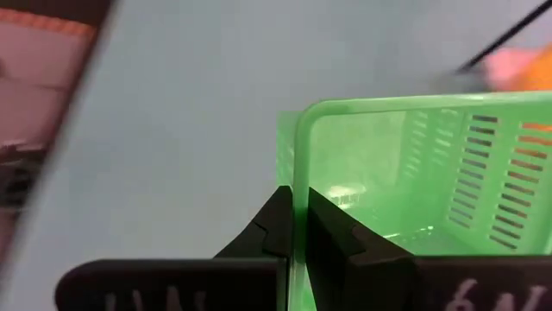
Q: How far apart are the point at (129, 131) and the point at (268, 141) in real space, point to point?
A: 153 millimeters
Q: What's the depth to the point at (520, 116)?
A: 153 millimeters
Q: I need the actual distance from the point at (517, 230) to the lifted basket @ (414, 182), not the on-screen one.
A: 59 millimeters
